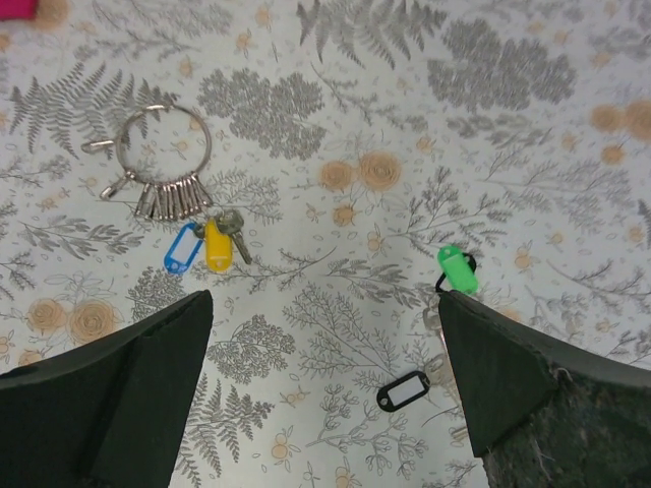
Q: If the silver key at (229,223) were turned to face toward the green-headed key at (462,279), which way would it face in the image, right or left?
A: right
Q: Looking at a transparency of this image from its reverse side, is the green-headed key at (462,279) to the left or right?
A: left
